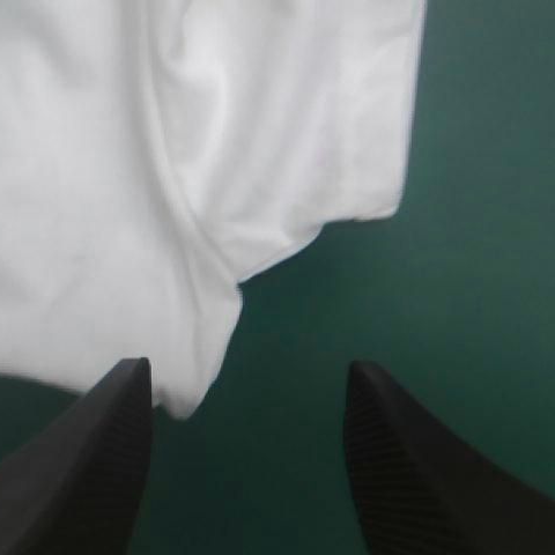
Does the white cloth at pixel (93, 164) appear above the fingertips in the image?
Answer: Yes.
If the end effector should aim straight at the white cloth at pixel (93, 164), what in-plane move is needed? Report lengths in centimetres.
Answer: 5.3 cm left; 3.2 cm up.
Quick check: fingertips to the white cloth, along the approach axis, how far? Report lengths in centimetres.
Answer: 9.1 cm.
